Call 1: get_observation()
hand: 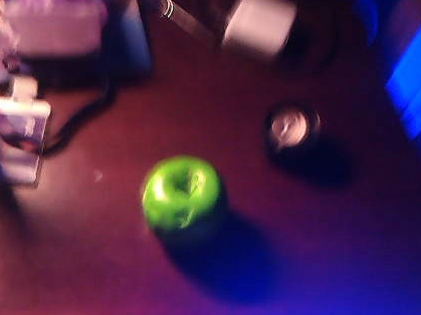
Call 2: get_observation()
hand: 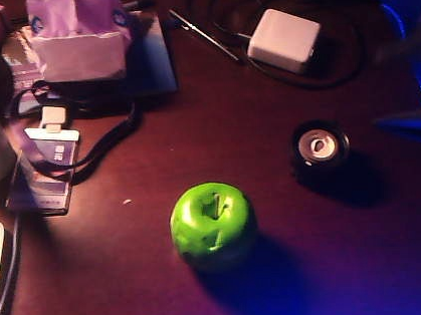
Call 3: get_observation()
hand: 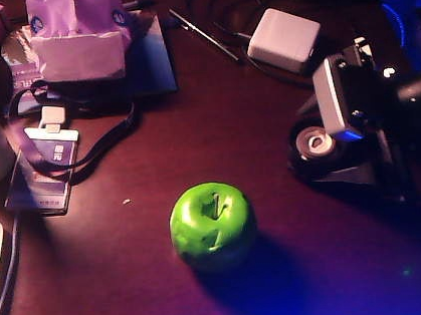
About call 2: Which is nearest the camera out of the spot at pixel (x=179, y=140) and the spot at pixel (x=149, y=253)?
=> The spot at pixel (x=149, y=253) is the nearer one.
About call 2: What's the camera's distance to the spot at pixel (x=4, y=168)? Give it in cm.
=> Somewhere near 48.5cm.
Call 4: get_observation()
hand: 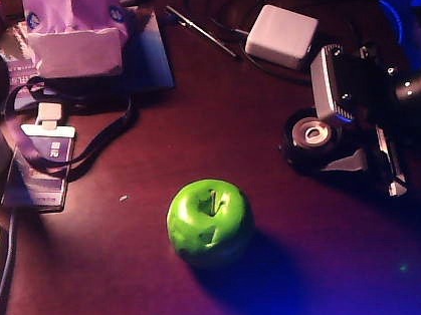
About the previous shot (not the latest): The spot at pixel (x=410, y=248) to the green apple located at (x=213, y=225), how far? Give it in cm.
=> It's about 21.3cm.
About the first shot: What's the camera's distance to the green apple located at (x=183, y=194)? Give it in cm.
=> Looks like 40.6cm.
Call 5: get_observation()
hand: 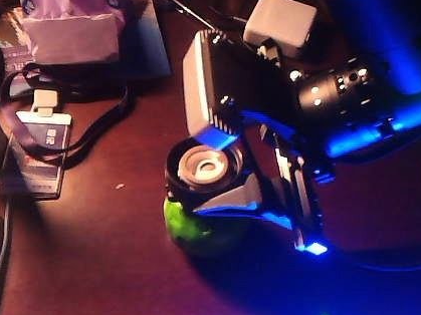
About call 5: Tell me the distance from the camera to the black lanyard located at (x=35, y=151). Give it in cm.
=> 48.8cm.
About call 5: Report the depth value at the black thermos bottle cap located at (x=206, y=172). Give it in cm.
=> Roughly 36.6cm.
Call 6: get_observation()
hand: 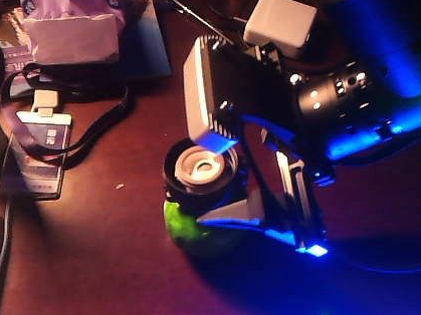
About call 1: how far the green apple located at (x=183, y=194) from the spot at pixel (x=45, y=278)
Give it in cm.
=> Straight line: 14.9cm.
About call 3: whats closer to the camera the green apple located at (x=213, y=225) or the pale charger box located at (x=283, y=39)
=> the green apple
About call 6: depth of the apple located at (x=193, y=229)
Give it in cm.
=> About 39.0cm from the camera.
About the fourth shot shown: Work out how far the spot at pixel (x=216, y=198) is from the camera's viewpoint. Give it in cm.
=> The depth is 41.2cm.
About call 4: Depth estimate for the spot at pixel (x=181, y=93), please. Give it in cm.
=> Estimated at 57.0cm.
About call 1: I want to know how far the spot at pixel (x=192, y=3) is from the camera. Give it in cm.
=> The camera is 65.4cm from the spot at pixel (x=192, y=3).
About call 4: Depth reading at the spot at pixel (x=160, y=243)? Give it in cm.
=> Around 45.6cm.
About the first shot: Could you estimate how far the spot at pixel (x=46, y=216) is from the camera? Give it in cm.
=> Roughly 44.9cm.
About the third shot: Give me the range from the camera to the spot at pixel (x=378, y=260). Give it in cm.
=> It's 45.9cm away.
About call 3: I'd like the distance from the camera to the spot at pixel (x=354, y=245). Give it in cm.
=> 46.7cm.
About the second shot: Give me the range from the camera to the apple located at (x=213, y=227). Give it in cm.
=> It's roughly 39.6cm from the lens.
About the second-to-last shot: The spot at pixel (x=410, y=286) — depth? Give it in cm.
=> Depth: 44.0cm.
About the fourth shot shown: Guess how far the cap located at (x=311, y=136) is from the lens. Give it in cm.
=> Estimated at 48.9cm.
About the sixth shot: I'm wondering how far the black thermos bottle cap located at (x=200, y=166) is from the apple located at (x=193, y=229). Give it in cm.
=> Best guess: 5.7cm.
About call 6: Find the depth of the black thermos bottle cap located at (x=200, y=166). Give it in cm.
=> Approximately 37.0cm.
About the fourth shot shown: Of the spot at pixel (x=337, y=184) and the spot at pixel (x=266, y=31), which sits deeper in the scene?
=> The farther one is the spot at pixel (x=266, y=31).
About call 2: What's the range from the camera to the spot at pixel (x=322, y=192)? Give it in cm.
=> Its depth is about 50.2cm.
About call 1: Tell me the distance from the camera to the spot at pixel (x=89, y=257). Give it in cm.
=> Maybe 43.2cm.
